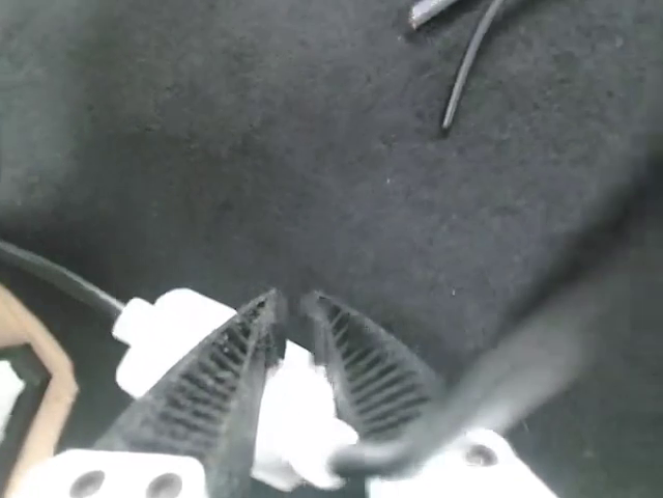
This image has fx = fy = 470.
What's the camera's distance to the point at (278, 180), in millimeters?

Roughly 134 mm

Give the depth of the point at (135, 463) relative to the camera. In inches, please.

Roughly 2.9 in

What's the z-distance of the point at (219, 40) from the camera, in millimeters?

Roughly 137 mm

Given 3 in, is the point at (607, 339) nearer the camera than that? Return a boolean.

False

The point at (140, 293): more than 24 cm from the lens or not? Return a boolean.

False

